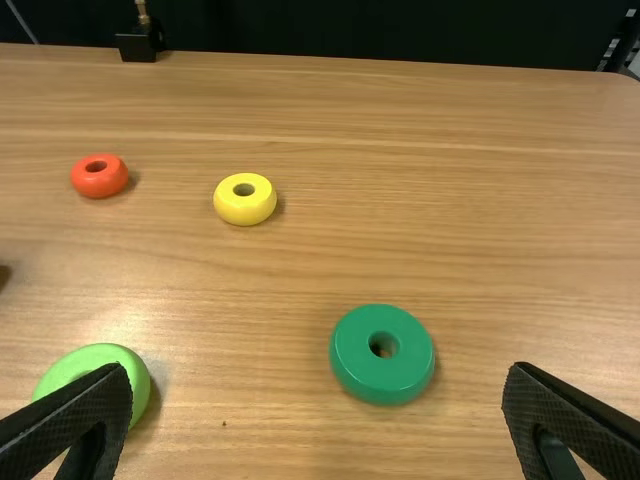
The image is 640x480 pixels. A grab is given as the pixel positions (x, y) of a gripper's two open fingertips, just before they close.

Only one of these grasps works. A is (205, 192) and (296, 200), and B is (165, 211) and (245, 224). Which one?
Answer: A

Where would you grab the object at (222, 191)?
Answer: [[202, 209], [290, 201]]

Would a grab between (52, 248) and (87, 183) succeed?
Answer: No

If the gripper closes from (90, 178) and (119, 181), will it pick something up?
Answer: No

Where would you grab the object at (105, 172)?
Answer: [[61, 194], [142, 171]]

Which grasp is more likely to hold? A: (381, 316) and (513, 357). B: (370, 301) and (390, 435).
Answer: B

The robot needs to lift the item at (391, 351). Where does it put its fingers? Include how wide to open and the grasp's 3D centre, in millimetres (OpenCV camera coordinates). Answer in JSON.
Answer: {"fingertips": [[314, 336], [448, 386]], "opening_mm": 79, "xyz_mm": [37, 67, 219]}

